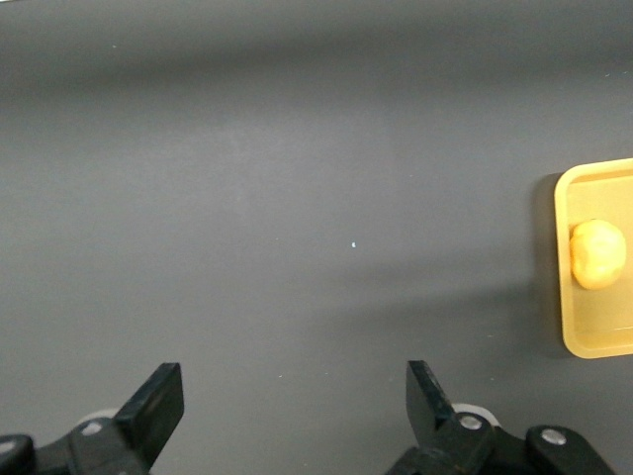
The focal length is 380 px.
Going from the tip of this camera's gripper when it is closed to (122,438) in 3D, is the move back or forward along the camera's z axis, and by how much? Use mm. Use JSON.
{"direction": "back", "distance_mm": 63}

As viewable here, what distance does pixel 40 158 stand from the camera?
0.53 metres

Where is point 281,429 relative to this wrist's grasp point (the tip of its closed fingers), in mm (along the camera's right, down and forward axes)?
(-47, 222, 411)

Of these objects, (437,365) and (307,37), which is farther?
(437,365)

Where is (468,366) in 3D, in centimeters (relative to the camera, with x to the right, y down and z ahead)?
(21.8, 18.3, 55.8)

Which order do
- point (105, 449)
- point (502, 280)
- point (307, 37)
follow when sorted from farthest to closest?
point (502, 280) > point (307, 37) > point (105, 449)

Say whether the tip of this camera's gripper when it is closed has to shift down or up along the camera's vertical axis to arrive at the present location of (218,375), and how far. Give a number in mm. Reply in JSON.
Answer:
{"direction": "down", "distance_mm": 136}

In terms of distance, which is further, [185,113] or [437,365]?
[437,365]

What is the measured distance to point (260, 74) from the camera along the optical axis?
0.51 m

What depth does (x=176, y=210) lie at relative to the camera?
1.764 feet

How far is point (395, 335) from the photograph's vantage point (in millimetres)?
554

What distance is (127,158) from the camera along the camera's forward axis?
1.738ft

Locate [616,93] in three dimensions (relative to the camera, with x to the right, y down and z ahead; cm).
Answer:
(39.7, -19.8, 50.8)

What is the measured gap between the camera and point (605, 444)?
56.9 centimetres

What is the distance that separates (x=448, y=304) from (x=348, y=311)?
5.64 inches

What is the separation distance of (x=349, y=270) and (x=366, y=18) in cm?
33.9

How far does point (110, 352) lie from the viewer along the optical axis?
0.56 metres

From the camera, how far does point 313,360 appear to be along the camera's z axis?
22.10 inches

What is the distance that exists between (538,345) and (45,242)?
727 millimetres

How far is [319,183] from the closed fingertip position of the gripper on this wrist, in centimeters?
39.2

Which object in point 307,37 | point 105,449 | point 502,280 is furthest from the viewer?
point 502,280

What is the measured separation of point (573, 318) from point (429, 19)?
0.45 metres

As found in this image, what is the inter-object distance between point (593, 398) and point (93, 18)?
0.89m

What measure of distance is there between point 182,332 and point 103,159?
26.8 cm

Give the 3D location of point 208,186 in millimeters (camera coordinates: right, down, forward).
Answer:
(-155, -77, 533)

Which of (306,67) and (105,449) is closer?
(105,449)

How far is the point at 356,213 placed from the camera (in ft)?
1.75
